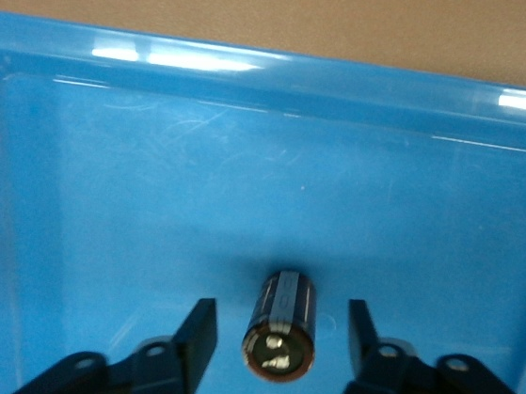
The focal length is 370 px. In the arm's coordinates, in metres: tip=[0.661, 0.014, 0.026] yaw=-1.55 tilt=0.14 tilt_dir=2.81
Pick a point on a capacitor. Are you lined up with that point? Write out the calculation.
Capacitor: at (279, 325)
Where the gripper would land: (281, 329)
Error right in the image: about 0.002 m
Error up in the image: about 0.013 m
Image right, in the arm's axes = (cos(yaw), sin(yaw)) = (cos(-1.55), sin(-1.55)) = (0.021, -1.000)
Image up, in the arm's axes = (-sin(yaw), cos(yaw)) = (1.000, 0.021)
Move = error right * image right + error up * image up = 0.002 * (0.021, -1.000) + 0.013 * (1.000, 0.021) = (0.013, -0.002) m
Goal = tip + move = (0.661, 0.014) + (0.013, -0.002) = (0.674, 0.012) m
Distance to move = sqrt(0.013^2 + (-0.002)^2) = 0.013 m
Lined up (within 0.02 m)? 0.013 < 0.02, so yes
